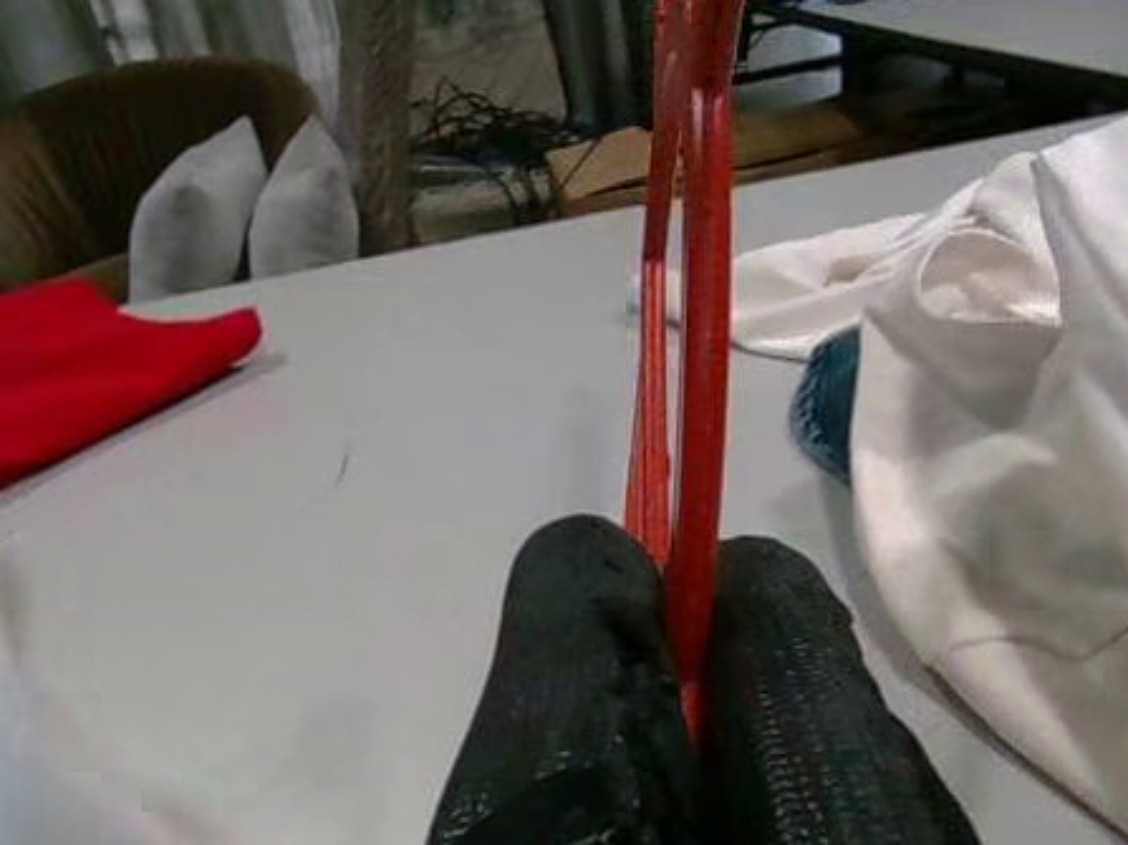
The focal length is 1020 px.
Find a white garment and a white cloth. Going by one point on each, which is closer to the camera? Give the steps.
White garment: pixel (190, 225), depth ≈ 117.3 cm
White cloth: pixel (1121, 437), depth ≈ 19.8 cm
Compare the depths: 19.8 < 117.3
Closer to the camera: white cloth
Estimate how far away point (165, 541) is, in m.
0.38
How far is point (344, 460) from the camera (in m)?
0.41
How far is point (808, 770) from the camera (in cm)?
6.2
